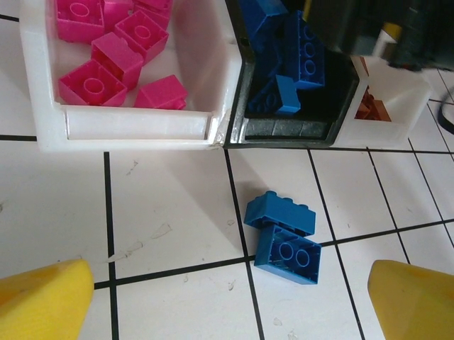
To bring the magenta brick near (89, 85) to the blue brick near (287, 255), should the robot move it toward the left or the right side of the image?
Right.
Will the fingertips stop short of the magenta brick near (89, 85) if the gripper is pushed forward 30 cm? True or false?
False.
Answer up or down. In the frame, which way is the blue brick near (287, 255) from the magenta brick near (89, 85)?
Down.
